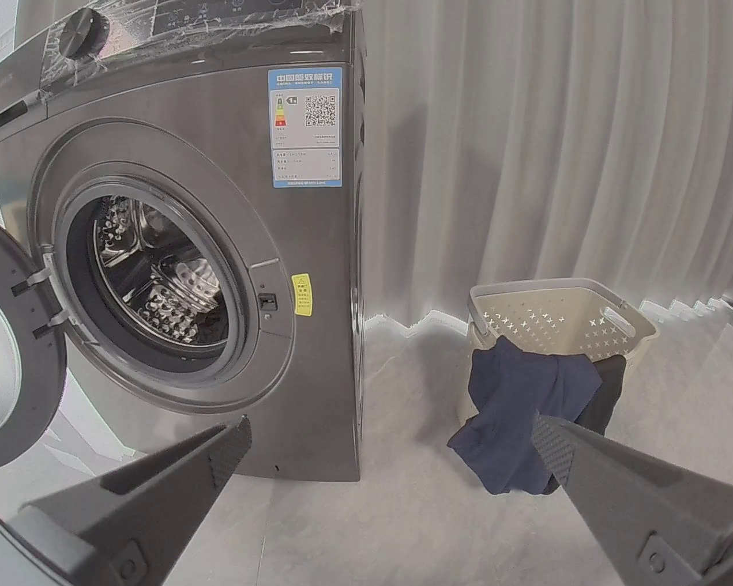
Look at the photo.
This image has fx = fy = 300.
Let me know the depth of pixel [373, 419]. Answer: Around 74.1 centimetres.
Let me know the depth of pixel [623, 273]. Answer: Around 98.9 centimetres.
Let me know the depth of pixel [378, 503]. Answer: Around 55.0 centimetres.
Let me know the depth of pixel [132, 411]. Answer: Around 49.2 centimetres.
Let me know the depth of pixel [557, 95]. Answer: Around 64.3 centimetres.
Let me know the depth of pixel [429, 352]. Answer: Around 95.2 centimetres.
